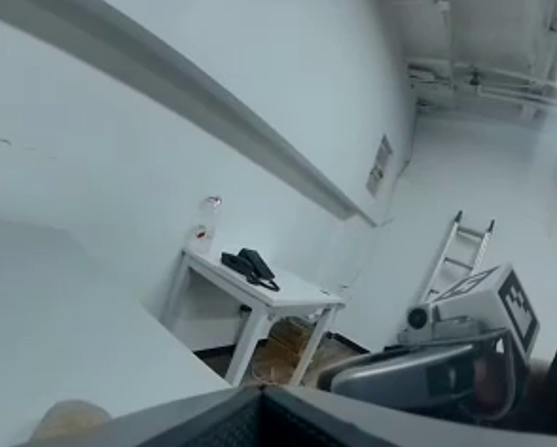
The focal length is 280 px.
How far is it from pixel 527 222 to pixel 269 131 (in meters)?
2.966

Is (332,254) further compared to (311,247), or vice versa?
(332,254)

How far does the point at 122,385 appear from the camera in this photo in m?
0.328

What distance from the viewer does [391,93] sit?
8.295 feet

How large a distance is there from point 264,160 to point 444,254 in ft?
7.678

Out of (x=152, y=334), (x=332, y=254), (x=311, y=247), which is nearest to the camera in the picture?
(x=152, y=334)

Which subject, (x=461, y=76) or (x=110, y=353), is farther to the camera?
(x=461, y=76)

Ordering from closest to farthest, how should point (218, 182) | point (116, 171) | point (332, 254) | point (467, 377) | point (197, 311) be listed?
point (467, 377) → point (116, 171) → point (218, 182) → point (197, 311) → point (332, 254)

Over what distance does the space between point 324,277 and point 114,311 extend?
2.457 m

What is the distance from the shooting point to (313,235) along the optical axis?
236.9 cm

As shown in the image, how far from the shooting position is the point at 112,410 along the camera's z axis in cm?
27.9

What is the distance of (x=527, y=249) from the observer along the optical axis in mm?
2491

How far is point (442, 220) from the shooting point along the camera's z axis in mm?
3027

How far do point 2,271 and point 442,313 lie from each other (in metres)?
0.741

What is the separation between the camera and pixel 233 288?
1.161m

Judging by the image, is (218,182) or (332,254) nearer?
(218,182)

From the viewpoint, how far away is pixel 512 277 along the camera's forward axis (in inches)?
7.96

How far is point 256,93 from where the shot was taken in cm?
125.7

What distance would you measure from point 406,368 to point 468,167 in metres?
3.657

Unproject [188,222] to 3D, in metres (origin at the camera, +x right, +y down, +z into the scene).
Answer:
(-0.432, -0.008, 1.337)

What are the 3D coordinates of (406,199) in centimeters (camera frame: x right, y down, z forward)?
(153.0, -30.1, 328.8)

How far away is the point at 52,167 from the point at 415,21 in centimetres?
282.6

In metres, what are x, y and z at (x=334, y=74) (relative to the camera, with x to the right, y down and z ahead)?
(0.352, -0.942, 1.709)
